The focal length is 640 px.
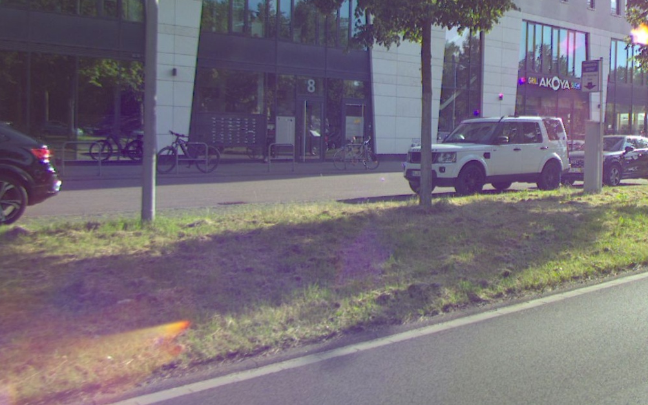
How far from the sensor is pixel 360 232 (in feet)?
28.7

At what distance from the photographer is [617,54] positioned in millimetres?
35301

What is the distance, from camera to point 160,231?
8.76 meters

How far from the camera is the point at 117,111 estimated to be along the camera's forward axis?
20956 mm

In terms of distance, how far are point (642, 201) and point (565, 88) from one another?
21990 mm

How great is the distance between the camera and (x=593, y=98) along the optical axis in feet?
112

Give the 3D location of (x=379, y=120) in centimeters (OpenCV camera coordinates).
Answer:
(231, -324, 2634)

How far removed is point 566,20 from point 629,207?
23.9 metres

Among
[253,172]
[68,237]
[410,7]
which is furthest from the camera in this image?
[253,172]

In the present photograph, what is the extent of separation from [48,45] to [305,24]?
33311 millimetres

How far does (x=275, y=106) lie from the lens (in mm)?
27964

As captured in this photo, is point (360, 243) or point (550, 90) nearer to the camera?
point (360, 243)

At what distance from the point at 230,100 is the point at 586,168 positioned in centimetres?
2072

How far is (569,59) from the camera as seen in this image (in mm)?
32978

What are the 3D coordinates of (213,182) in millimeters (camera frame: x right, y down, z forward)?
(-2689, -499, 16666)

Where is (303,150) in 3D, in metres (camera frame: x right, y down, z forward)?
(-0.85, -2.21, 28.47)

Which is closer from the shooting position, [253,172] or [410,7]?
[410,7]

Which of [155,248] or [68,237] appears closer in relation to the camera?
[155,248]

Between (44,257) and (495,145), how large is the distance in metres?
10.0

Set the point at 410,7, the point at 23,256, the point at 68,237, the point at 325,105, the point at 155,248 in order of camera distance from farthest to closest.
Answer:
1. the point at 325,105
2. the point at 410,7
3. the point at 68,237
4. the point at 155,248
5. the point at 23,256

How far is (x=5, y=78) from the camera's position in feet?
64.2

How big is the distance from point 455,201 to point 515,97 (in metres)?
20.6

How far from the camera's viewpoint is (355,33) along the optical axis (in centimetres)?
1043
